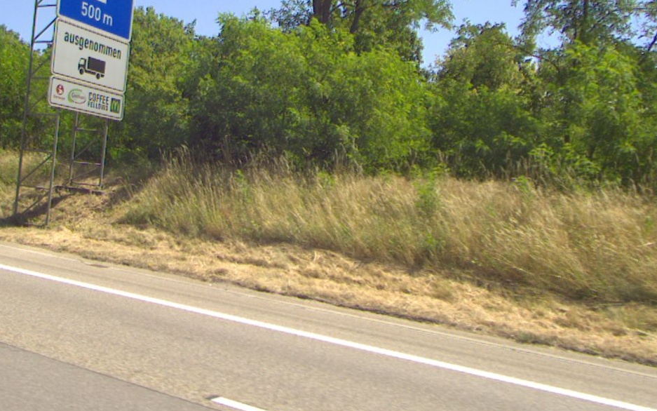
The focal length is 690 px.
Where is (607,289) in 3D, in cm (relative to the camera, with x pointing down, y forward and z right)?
(147, 1339, 496)

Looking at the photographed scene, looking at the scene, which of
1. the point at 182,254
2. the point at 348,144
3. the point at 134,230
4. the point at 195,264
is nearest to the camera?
the point at 195,264

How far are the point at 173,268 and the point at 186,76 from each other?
7.22 metres

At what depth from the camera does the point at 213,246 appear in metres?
16.4

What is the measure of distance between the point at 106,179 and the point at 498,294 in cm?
1302

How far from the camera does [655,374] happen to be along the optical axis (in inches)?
424

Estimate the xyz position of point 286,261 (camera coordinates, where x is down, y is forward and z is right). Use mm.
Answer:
(1197, 15301, -952)

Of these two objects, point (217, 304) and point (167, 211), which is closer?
point (217, 304)

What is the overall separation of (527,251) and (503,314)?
1840 mm

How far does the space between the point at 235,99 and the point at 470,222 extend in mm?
8394

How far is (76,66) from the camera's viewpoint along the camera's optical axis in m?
18.8

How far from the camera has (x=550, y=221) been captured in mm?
14564

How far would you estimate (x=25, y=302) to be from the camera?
8.55 metres

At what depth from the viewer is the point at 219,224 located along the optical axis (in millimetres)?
16875

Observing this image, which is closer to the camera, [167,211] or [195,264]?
[195,264]

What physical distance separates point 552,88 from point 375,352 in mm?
10821

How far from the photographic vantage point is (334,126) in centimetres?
1866

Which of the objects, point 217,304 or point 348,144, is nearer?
point 217,304

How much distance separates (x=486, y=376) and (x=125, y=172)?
15.1 meters

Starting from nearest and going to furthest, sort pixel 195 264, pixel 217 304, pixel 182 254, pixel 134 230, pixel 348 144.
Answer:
pixel 217 304, pixel 195 264, pixel 182 254, pixel 134 230, pixel 348 144

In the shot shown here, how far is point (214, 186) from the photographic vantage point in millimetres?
18611

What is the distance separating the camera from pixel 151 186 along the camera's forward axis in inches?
760

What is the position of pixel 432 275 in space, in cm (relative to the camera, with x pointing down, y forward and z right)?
(138, 1451, 206)
